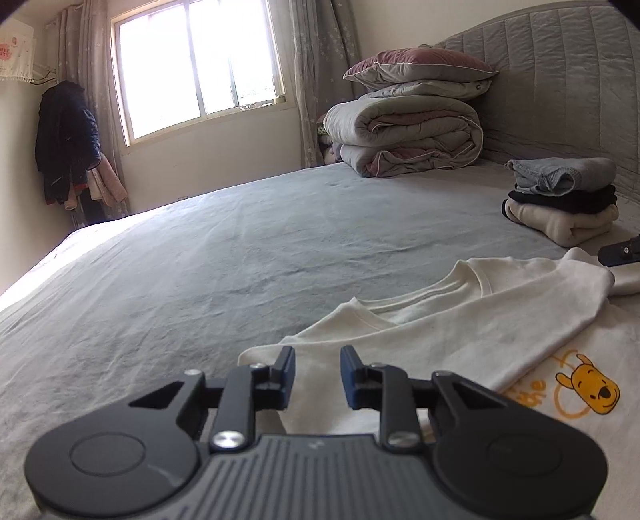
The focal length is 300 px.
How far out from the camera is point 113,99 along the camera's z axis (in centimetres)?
169.2

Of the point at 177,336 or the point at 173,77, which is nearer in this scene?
the point at 177,336

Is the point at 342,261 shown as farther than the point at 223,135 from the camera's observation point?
No

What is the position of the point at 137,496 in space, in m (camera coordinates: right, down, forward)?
(-0.033, 0.040, 0.037)

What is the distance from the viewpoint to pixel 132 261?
600mm

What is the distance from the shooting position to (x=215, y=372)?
0.250 m

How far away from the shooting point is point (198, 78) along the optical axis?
1.925 meters

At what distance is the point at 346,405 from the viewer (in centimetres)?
18.6

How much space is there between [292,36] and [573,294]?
8.493 feet

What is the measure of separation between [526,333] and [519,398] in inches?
3.02

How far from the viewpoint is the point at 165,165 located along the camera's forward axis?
81.80 inches

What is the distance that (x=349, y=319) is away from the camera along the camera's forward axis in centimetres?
27.6

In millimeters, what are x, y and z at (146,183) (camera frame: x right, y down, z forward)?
(-1396, -806, 2090)

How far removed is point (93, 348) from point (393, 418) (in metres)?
0.390

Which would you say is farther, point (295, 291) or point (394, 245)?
point (394, 245)

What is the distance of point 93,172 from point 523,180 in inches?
98.75

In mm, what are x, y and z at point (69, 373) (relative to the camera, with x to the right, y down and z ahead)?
(-299, 112, 258)

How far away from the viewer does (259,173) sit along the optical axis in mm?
2299

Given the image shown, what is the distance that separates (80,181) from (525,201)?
2.482 m

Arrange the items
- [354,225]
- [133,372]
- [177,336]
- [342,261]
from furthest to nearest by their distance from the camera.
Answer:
[354,225] > [342,261] > [177,336] > [133,372]

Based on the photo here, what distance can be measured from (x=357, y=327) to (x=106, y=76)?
2777mm

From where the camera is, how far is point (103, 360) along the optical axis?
279mm

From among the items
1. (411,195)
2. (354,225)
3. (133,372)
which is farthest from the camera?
(411,195)
